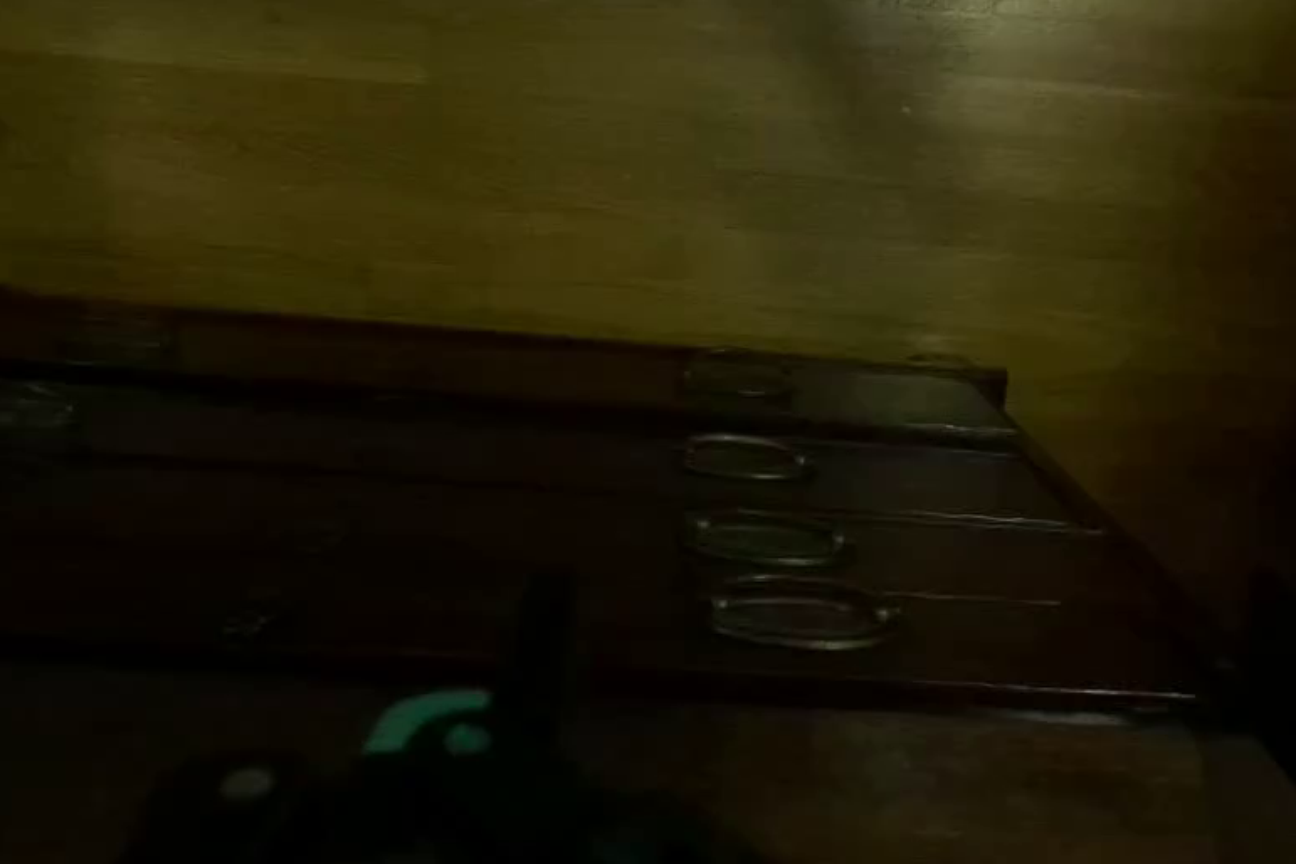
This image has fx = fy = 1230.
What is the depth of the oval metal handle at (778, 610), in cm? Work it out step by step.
Real size: about 9.8 cm
Edges: (707, 604), (897, 622)
Size in the image = sqrt((897 - 707)^2 + (622 - 604)^2) = 191 px
Distance from the camera = focal length * real size / size in the image = 1230 * 9.8 / 191 = 63.1 cm
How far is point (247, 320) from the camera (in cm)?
117.9
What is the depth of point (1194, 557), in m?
1.415
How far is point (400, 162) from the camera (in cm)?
125.6
